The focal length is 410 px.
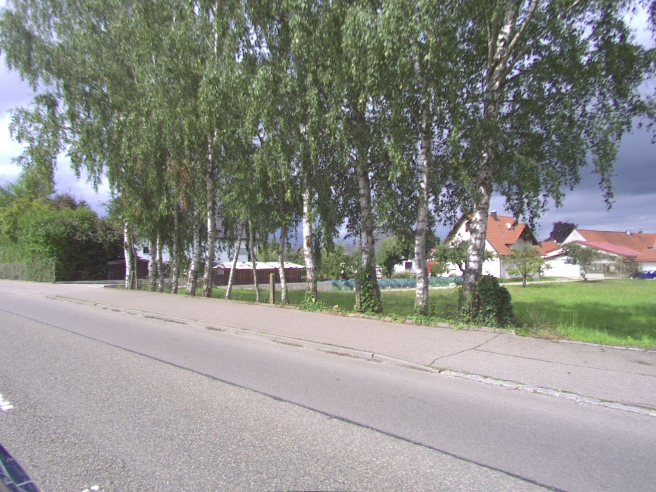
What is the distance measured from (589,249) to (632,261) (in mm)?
45774

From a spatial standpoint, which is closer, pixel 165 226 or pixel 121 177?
pixel 121 177

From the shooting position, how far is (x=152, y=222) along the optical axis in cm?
1454

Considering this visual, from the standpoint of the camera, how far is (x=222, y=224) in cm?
1613

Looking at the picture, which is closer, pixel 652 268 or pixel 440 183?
pixel 440 183

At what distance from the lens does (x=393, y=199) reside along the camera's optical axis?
8.21 meters

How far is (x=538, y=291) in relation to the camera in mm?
36752

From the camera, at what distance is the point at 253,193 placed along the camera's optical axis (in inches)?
420

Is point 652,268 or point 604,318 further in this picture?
point 652,268

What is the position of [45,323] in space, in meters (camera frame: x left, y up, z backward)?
(6.22, -1.66, -8.83)

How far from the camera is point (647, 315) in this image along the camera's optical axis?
710 inches

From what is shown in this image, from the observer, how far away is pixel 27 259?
26.7 metres

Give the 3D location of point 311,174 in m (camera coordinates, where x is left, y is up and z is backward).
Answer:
(0.41, 1.74, -10.26)

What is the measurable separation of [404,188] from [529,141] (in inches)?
101

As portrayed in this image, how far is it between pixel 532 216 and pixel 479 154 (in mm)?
1601

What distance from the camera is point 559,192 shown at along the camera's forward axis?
7.64m

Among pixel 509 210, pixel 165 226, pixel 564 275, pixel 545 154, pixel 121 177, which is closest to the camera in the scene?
pixel 545 154

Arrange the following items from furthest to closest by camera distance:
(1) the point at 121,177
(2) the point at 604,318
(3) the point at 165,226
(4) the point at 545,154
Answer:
(2) the point at 604,318 → (3) the point at 165,226 → (1) the point at 121,177 → (4) the point at 545,154

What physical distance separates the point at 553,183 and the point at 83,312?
11.8 metres

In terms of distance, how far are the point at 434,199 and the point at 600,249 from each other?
1789 inches

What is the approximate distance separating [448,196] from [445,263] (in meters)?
45.8

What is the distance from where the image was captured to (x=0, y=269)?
32578mm

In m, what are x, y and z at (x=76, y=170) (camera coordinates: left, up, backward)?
(9.65, 2.80, -15.38)
